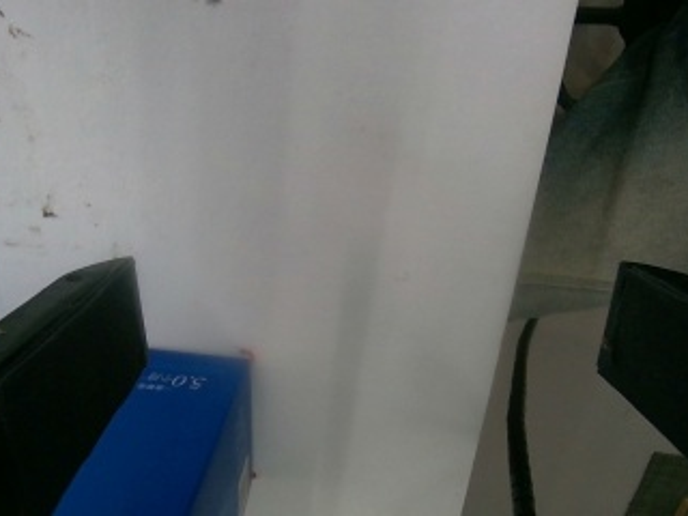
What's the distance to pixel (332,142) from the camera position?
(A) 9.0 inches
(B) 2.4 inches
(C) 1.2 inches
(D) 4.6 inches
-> A
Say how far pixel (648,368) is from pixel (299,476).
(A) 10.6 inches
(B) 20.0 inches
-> A
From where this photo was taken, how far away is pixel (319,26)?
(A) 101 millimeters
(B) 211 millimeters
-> B
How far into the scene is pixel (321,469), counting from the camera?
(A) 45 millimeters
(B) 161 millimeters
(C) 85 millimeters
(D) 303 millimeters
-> D
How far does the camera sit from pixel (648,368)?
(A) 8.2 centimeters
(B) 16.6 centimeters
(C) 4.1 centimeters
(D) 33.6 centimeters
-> A
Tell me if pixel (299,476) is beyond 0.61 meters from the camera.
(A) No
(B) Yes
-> A
